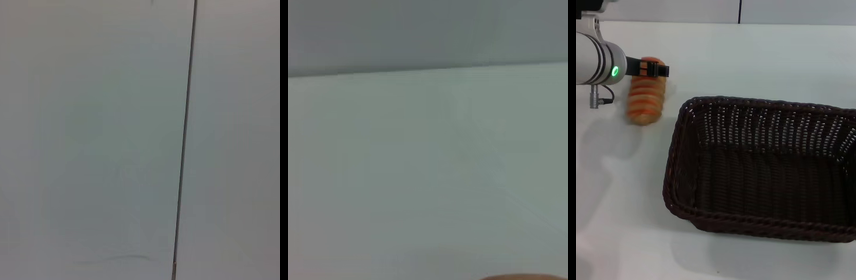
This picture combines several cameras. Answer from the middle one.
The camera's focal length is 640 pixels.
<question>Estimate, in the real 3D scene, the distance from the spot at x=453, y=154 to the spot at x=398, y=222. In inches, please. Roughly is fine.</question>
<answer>Around 2 in</answer>
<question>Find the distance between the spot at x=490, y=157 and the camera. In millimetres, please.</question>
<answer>Around 325 mm</answer>
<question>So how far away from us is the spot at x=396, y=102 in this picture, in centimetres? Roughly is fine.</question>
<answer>Around 35 cm</answer>
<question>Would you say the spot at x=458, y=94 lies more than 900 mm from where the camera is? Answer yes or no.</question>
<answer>No</answer>
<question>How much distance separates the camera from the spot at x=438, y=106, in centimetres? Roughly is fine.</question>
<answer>Around 35 cm</answer>
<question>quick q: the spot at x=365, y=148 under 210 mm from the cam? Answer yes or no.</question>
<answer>No</answer>
